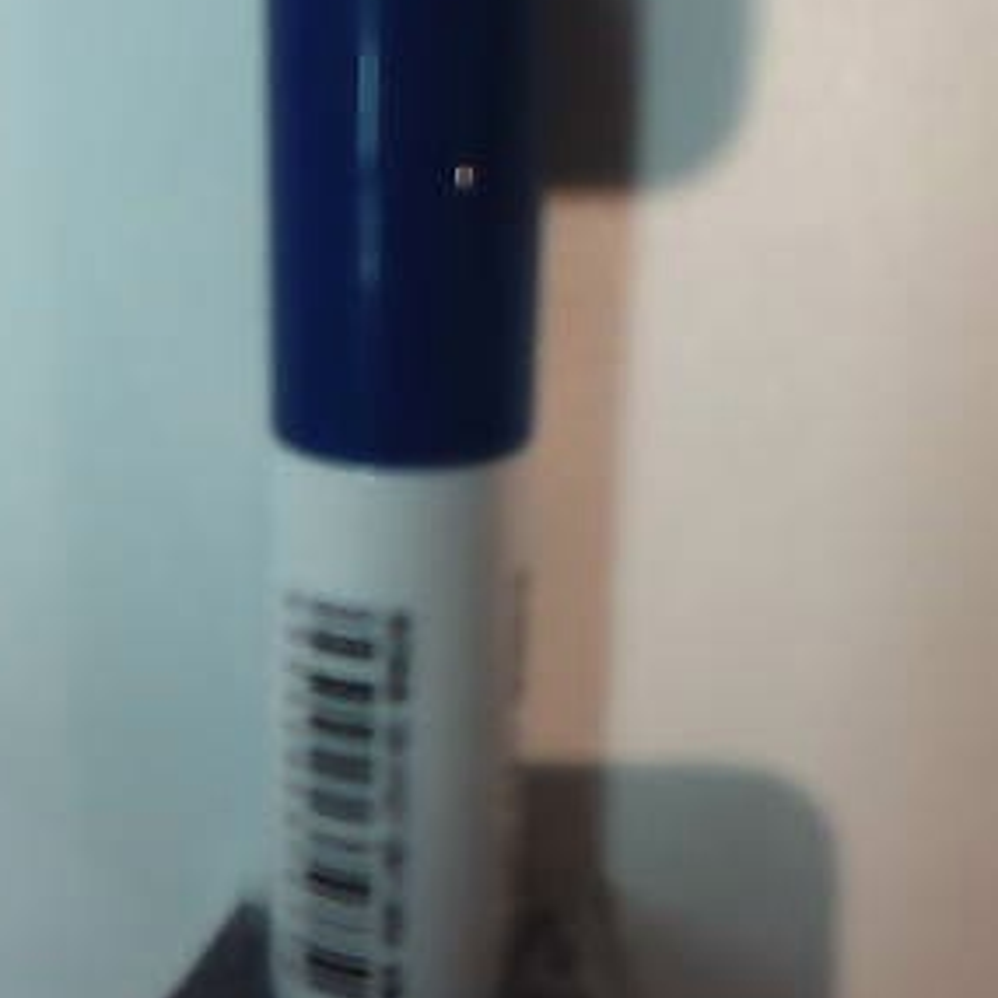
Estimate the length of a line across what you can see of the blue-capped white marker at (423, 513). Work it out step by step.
Physical size ≈ 1.2 cm
Edge pixels: (274, 513), (509, 513)
Size in pixels = 509 - 274 = 235 px
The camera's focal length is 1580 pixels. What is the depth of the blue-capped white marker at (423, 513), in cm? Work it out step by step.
Distance from the camera = focal length * physical size / size in pixels = 1580 * 1.2 / 235 = 8.1 cm
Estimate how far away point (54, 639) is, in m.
0.10
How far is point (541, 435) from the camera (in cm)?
9.9
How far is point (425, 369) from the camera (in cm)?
7.8
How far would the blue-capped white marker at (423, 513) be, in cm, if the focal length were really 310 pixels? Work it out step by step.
Distance from the camera = focal length * physical size / size in pixels = 310 * 1.2 / 235 = 1.6 cm
